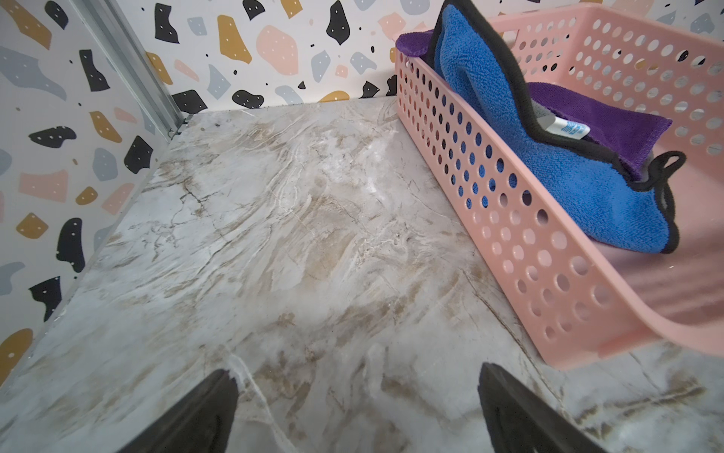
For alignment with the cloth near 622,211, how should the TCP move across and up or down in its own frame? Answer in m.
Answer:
Right 0.185 m, up 0.021 m.
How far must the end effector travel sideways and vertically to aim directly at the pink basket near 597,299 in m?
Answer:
Right 0.100 m, up 0.018 m.
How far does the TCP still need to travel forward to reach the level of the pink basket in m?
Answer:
Approximately 0.020 m.
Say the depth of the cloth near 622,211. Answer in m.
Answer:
Approximately 0.177 m.
